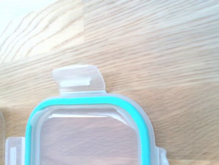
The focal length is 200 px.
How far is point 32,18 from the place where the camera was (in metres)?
0.226

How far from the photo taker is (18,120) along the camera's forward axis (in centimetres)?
22.2

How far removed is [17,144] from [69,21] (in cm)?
14.0

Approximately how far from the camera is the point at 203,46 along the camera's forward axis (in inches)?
5.70

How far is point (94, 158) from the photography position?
17.5cm

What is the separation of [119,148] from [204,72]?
0.281 feet

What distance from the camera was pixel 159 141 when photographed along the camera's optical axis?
0.152 meters

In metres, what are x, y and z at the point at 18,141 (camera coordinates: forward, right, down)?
(0.219, -0.100, 0.061)

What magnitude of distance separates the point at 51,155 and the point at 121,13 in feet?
0.475

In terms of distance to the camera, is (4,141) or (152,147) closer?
(152,147)

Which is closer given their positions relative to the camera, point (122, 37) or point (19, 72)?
point (122, 37)

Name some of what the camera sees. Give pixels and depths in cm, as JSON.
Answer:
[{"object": "lid", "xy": [88, 134], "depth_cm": 17.9}]

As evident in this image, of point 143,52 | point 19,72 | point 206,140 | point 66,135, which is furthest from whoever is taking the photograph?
point 19,72

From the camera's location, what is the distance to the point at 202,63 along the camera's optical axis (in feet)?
0.473

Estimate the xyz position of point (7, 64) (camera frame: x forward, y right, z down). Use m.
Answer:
(0.238, -0.121, -0.022)

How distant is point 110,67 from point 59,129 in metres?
0.076

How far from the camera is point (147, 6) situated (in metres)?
0.167

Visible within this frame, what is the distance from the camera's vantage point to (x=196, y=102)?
14.3 cm
